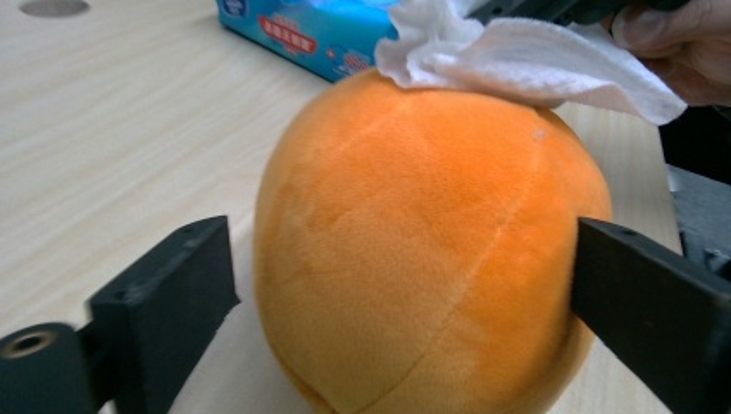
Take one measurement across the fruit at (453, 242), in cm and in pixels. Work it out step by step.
True span ≈ 7.7 cm
Opposite edges: (254, 242), (574, 242)
Span in the image = 574 − 254 = 320 px
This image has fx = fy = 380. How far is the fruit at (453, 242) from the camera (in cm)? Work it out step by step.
Distance = focal length × true span ÷ span in the image = 380 × 7.7 ÷ 320 = 9.1 cm
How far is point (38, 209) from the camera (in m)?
0.179
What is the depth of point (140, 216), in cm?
18.5
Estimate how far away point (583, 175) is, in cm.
10.6
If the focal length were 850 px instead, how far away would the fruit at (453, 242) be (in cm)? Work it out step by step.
Distance = focal length × true span ÷ span in the image = 850 × 7.7 ÷ 320 = 20.5 cm
